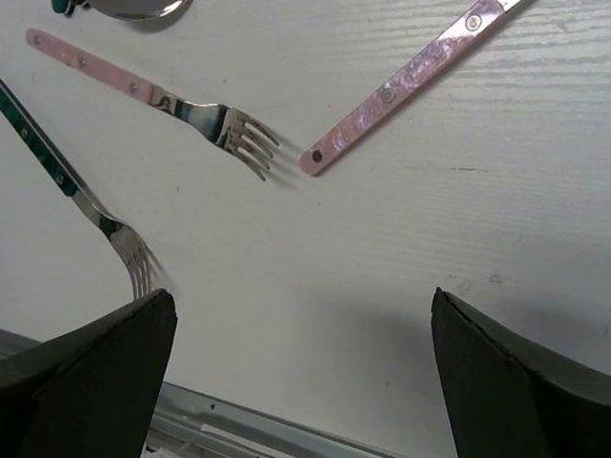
Question: From the camera's point of view, is pixel (289, 451) or pixel (5, 89) farther away?
Answer: The more distant is pixel (5, 89).

Question: What distance separates pixel (422, 364) from pixel (368, 408)? Use cm. Round it.
Answer: They're about 4 centimeters apart.

Question: Is pixel (66, 40) nearer the camera than pixel (368, 408) is?
Answer: Nope

